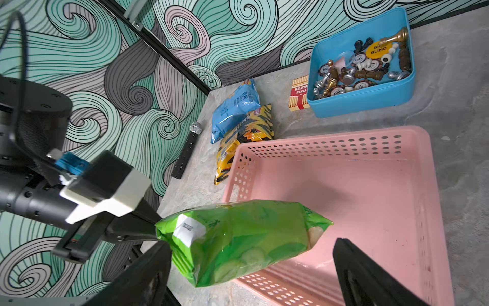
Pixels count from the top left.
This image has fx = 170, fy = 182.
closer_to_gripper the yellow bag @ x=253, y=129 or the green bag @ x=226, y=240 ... The green bag
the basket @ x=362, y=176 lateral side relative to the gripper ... Right
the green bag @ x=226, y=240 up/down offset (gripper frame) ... Down: 2.0 inches
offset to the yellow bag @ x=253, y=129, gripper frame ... Right: 0.3 inches / down: 2.2 inches / forward: 13.3 inches
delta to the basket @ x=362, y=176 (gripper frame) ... Right: 7.9 inches / down: 3.4 inches / forward: 7.7 inches
